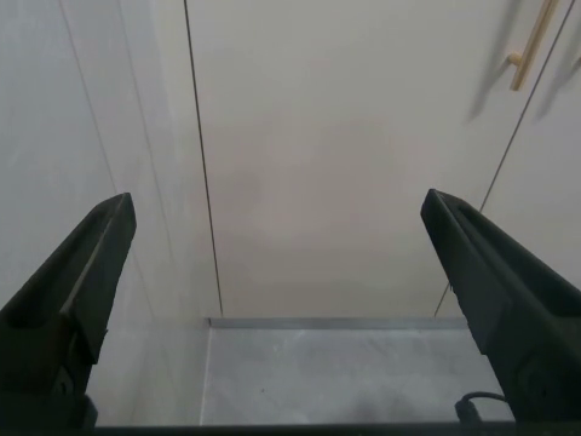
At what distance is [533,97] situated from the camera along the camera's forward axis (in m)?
0.438

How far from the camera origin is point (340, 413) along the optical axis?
0.705 m

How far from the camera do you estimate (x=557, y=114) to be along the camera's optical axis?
0.452m

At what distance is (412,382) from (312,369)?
18.9 cm

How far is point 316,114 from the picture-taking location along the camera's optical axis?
430 mm

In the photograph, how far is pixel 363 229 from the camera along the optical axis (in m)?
0.537

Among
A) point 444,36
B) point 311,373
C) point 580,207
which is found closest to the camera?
point 444,36

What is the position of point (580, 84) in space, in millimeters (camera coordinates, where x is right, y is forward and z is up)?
(296, 433, 137)

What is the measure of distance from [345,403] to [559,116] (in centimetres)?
55.3

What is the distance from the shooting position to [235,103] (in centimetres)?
41.9

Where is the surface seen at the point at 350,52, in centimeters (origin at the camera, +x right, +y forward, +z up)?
(5.7, 39.3, 16.2)

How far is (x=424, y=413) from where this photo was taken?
2.394ft

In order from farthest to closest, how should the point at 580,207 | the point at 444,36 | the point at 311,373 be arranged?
the point at 311,373 → the point at 580,207 → the point at 444,36

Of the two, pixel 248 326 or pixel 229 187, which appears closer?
pixel 229 187

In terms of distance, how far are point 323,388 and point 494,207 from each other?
0.436 m

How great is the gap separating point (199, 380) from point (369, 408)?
1.022 ft

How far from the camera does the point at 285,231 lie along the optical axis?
1.748ft

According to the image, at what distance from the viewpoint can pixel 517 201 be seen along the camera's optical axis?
524 mm

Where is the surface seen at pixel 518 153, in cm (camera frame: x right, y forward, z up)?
(26.0, 47.8, 7.5)

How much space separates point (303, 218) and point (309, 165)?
80 mm

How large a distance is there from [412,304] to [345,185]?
299 millimetres

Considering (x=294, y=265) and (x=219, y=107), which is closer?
(x=219, y=107)

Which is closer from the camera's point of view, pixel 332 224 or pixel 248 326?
pixel 332 224
